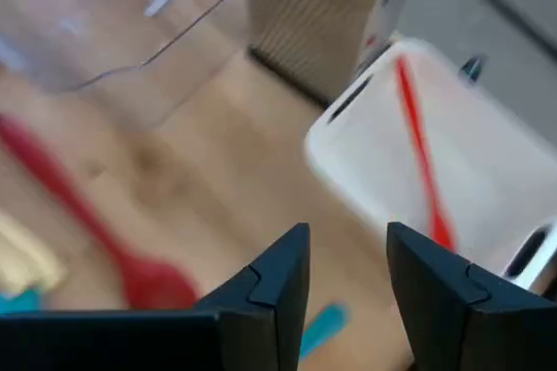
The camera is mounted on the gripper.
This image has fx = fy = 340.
Q1. Relative to my fingertips, how far to the side is the red spatula at (158,289)? Answer in a sentence.
A1. The lateral shift required before the jaws line up with the red spatula at (158,289) is 15.1 cm to the left.

Q2. How far should the end effector advance along its axis to be level with the red spatula at (158,289)? Answer in a sentence.
A2. The remaining forward travel before the fingers are even with the red spatula at (158,289) is 13.6 cm.

